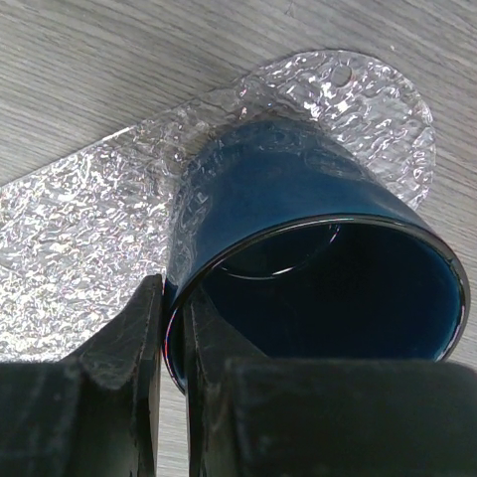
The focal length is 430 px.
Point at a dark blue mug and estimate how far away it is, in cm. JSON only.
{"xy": [323, 268], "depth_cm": 18.8}
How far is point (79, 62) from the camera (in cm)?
16.6
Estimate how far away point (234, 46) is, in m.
0.167
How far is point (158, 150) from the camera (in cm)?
18.7
